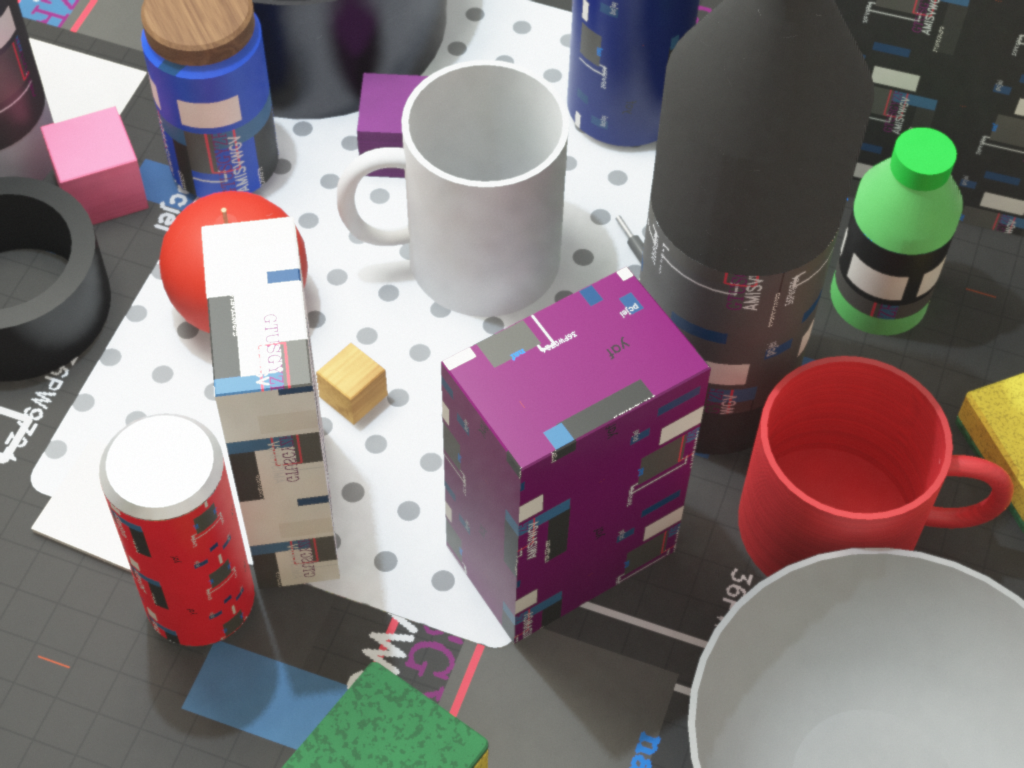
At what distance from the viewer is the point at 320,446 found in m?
0.77

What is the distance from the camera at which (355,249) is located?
0.99 meters

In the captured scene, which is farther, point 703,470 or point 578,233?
point 578,233

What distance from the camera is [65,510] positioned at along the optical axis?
89.0 centimetres

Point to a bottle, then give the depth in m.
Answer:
[898,235], 0.892 m

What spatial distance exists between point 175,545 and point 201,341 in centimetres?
21.0

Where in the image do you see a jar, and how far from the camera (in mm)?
(211, 93), 925 mm

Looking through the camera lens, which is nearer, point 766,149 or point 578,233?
point 766,149

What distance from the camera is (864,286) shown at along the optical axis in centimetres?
93.5

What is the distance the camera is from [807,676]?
0.84 m

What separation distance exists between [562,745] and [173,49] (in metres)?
0.40

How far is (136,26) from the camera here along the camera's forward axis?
107.8 cm

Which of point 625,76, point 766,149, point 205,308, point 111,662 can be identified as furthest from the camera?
point 625,76

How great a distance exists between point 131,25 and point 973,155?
504 millimetres

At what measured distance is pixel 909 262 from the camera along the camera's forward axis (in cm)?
90.7

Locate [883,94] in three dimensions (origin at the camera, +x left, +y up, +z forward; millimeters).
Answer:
(-197, 154, 942)

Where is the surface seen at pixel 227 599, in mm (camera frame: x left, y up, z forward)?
(132, -100, 826)

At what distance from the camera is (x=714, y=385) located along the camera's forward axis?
0.86 meters

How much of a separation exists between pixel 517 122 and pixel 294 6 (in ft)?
0.45
